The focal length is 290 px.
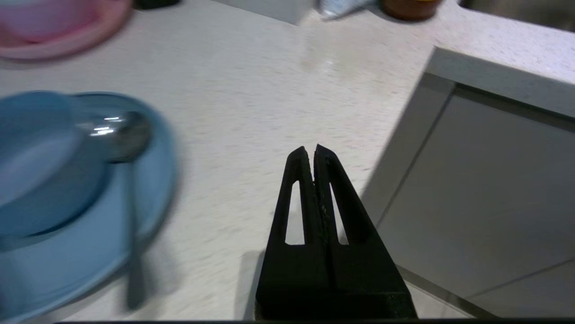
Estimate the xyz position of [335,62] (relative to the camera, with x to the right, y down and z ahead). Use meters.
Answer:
(0.054, -0.114, 0.319)

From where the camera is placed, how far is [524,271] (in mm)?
648

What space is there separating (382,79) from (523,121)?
0.230 meters

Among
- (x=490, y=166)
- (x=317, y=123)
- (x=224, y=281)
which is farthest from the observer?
(x=490, y=166)

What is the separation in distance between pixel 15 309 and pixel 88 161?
10.1cm

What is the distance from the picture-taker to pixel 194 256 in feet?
0.674

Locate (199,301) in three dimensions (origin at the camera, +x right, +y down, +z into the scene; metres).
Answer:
(-0.057, 0.088, 0.189)

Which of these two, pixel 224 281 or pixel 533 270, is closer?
pixel 224 281

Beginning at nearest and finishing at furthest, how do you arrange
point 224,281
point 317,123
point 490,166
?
1. point 224,281
2. point 317,123
3. point 490,166

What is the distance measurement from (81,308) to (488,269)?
33.07 inches

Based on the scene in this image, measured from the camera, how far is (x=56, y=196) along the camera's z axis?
0.625 feet

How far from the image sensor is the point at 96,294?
196 millimetres

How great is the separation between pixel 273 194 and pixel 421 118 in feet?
1.093

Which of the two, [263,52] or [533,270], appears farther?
[533,270]

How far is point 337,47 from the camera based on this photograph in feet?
1.095

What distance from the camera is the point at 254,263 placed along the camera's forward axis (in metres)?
0.201

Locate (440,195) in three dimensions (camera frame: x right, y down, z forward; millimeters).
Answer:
(310, 59, 583)

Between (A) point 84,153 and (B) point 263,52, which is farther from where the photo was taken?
(B) point 263,52

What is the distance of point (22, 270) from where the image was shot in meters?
0.199

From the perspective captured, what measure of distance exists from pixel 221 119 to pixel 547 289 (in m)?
0.827

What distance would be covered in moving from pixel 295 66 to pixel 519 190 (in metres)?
0.433

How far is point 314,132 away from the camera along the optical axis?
0.264m

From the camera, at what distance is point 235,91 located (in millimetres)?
297
